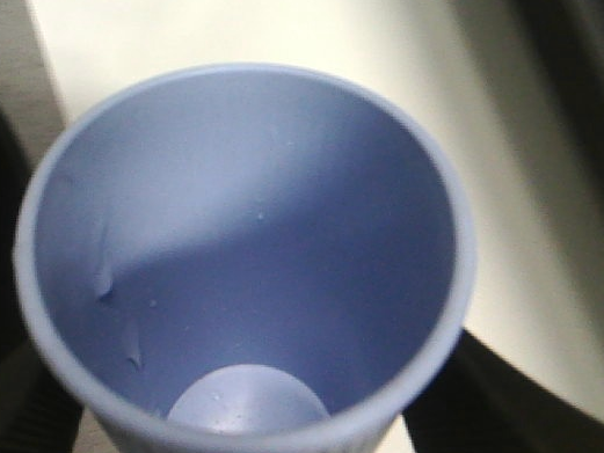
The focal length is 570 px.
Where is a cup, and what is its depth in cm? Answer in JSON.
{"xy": [249, 275], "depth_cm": 17.8}
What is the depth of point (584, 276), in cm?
29.9
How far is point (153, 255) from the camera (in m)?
0.153
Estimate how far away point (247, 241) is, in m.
0.171
